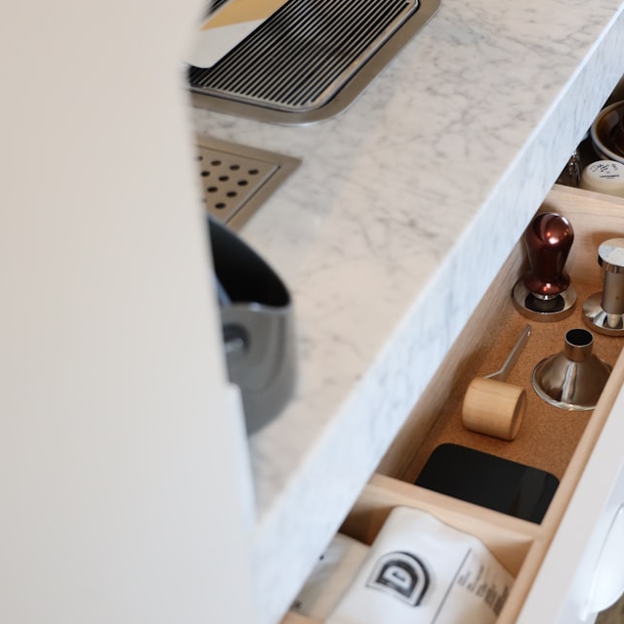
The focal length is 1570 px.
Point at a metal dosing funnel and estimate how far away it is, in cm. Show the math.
Location: (572, 374)
Edges: (555, 405), (592, 333)
Size in pixels = √((592 − 555)² + (405 − 333)²) = 81 px
Real size ≈ 7.1 cm
Distance from the camera = focal length × real size / size in pixels = 1570 × 7.1 / 81 = 137.6 cm
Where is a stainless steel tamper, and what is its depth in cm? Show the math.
Location: (546, 270)
Edges: (541, 320), (552, 213)
Size in pixels = √((552 − 541)² + (320 − 213)²) = 108 px
Real size ≈ 9.9 cm
Distance from the camera = focal length × real size / size in pixels = 1570 × 9.9 / 108 = 143.9 cm
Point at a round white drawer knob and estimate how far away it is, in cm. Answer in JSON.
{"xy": [612, 564], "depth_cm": 115.1}
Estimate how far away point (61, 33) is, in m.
0.738
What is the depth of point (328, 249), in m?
1.073
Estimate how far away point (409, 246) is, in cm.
107.5
